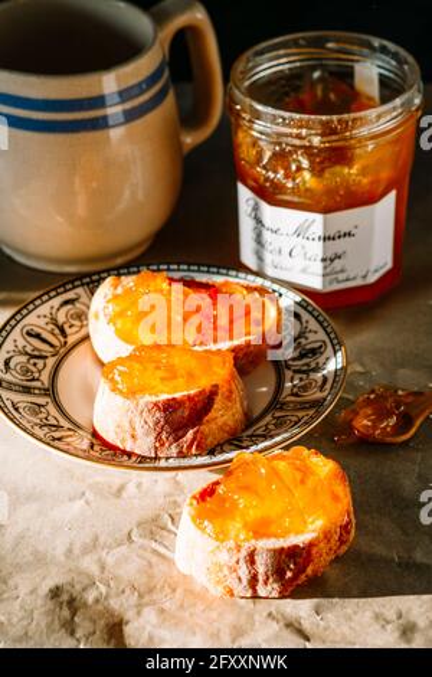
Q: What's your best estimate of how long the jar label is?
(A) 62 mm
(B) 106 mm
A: A
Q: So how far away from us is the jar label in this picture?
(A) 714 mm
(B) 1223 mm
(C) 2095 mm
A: A
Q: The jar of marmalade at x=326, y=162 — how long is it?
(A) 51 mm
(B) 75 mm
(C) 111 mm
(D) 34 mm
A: C
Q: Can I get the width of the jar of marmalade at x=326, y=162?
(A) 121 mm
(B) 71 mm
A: B
